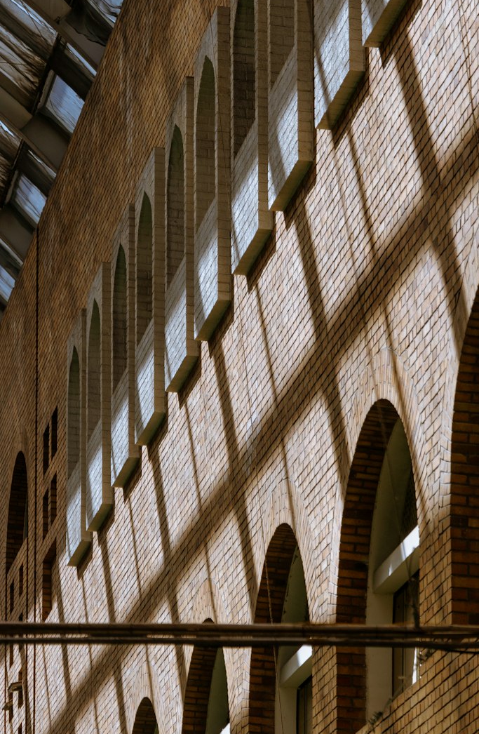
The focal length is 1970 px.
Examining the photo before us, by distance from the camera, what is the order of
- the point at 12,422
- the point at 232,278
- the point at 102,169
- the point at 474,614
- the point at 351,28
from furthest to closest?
1. the point at 12,422
2. the point at 102,169
3. the point at 232,278
4. the point at 351,28
5. the point at 474,614

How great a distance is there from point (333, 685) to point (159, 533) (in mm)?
6996

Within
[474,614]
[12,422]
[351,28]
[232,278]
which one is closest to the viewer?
[474,614]

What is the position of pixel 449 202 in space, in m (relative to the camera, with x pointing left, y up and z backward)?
(-1.41, 1.10, -13.19)

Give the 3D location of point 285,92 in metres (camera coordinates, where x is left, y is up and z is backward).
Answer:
(-0.40, 2.42, -17.35)

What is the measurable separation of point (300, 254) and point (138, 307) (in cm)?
692

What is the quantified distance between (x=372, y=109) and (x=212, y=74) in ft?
19.0

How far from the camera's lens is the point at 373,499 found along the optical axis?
15394 mm

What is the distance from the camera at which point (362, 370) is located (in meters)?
15.0

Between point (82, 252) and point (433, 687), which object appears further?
point (82, 252)

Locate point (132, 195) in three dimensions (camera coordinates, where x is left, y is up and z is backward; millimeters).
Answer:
(1346, 2165, -24866)

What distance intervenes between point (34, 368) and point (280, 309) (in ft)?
50.9

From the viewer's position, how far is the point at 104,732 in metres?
25.1

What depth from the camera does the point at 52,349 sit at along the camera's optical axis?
101 ft

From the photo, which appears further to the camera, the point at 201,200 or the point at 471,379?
the point at 201,200

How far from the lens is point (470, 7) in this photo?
13029mm

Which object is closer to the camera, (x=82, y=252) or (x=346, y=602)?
(x=346, y=602)

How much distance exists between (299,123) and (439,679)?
5590 mm

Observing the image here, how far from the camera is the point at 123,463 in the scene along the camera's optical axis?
23874 mm

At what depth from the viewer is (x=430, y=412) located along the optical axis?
13.5 metres

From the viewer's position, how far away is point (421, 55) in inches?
552

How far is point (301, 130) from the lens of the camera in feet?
54.7

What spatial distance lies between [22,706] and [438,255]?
2017cm
